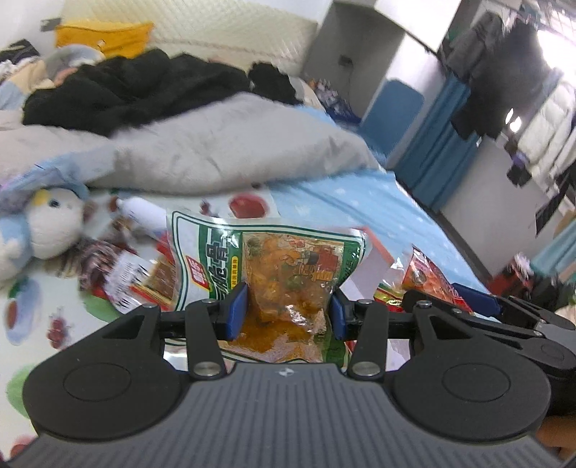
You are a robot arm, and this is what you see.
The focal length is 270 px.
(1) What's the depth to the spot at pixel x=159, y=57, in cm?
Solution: It's roughly 64.7 cm from the lens.
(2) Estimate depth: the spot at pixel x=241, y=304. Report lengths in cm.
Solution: Approximately 11.7 cm.
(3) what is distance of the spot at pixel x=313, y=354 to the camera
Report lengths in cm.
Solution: Depth: 12.8 cm.
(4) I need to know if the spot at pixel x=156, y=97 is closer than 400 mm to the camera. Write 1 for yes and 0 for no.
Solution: 0
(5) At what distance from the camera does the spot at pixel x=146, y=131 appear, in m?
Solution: It's roughly 0.572 m from the lens.
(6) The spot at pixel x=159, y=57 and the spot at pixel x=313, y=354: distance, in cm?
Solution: Approximately 88.7 cm.
